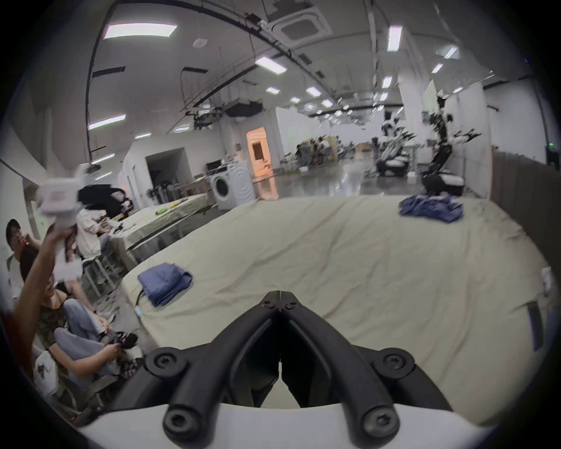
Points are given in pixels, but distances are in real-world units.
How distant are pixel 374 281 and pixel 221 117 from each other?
8.961 m

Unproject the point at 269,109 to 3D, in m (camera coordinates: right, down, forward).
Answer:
(-0.484, -5.262, 6.417)

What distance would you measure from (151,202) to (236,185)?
15.430 feet

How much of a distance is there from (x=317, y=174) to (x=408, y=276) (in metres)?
4.977

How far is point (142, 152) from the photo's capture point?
4.537 meters

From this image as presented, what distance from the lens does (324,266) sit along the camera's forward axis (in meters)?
0.462

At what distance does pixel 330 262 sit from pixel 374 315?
8.45 inches

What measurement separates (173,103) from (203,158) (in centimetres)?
352.4

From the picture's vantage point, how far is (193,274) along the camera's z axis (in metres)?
0.539

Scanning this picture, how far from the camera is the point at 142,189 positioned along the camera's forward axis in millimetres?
4939

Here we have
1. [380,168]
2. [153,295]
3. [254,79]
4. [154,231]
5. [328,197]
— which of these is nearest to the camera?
[153,295]

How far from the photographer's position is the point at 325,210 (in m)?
0.879

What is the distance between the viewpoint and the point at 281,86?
6.468 meters

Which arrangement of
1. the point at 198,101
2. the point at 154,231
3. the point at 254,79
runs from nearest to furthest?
1. the point at 154,231
2. the point at 198,101
3. the point at 254,79

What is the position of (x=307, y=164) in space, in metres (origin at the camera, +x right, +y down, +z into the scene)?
(1.141, -2.518, 6.588)

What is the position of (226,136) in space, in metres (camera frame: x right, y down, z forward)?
(-2.646, -4.343, 7.226)

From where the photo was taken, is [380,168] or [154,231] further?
[380,168]

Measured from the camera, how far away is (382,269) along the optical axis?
0.387m

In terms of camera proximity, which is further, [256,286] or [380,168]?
[380,168]

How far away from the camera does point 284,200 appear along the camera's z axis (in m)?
1.214

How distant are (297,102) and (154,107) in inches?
278.35

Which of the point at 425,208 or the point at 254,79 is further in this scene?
the point at 254,79

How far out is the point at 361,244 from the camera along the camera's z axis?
0.520m
